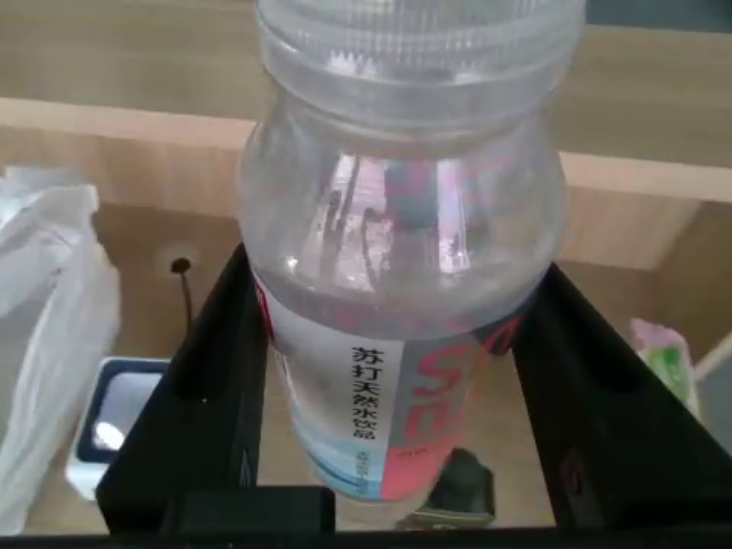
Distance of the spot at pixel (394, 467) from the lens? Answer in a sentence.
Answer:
I'd say 12.6cm.
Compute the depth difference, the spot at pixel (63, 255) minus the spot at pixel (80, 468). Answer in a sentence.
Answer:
That's about 16.2cm.
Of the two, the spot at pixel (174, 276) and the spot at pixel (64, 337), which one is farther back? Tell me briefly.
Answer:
Farther: the spot at pixel (174, 276)
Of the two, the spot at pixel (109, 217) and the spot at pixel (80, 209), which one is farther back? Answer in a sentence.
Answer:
It would be the spot at pixel (109, 217).
